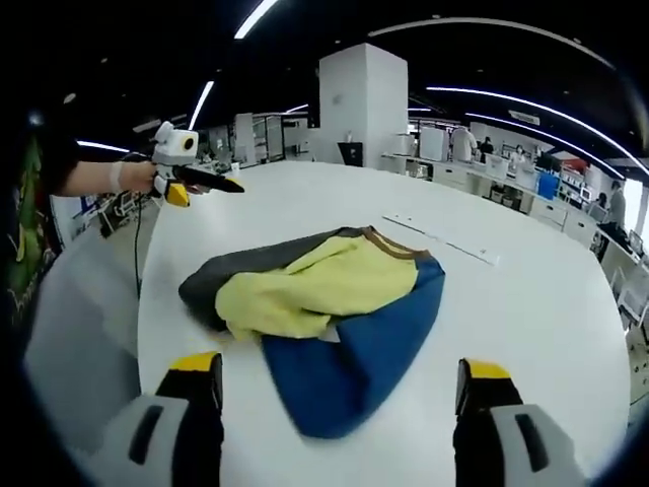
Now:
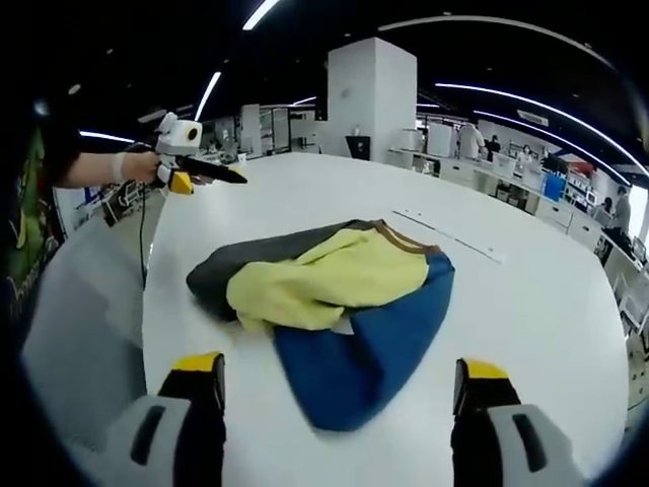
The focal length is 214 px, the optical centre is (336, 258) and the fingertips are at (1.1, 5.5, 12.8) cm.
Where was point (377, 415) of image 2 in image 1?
[365, 422]
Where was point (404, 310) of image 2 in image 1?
[392, 316]
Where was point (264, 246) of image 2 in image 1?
[254, 255]
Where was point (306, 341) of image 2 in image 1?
[293, 350]
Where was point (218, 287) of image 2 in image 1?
[208, 298]
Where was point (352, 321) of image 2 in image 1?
[338, 329]
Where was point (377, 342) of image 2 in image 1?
[364, 350]
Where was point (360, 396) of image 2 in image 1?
[347, 403]
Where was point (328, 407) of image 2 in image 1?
[315, 415]
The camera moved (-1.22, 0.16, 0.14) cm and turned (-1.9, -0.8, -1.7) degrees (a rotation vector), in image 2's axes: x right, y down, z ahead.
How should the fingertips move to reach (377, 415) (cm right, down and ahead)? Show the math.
Same point in image 1: (365, 422)
Lens distortion: too large to triangulate
Depth by eye ≈ 14.7 cm
Right of the camera ≈ 3.6 cm
Down from the camera ≈ 13.6 cm
From the fingertips = (right, down, depth) - fingertips = (3.6, 13.6, 14.7) - (1.1, 5.5, 12.8) = (2.5, 8.1, 1.9) cm
Between the fingers? no
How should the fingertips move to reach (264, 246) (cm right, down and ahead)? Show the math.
Same point in image 1: (254, 255)
Lens distortion: small
With the camera's turn undone = (254, 255) rotated by (1.9, 0.8, 1.7) degrees = (258, 246)
Disparity in x = 258 - 264 = -6 px, too small to triangulate
Depth by eye ≈ 32.1 cm
Right of the camera ≈ -11.2 cm
Down from the camera ≈ -2.0 cm
From the fingertips = (right, down, depth) - fingertips = (-11.2, -2.0, 32.1) - (1.1, 5.5, 12.8) = (-12.3, -7.5, 19.3) cm
Between the fingers? no
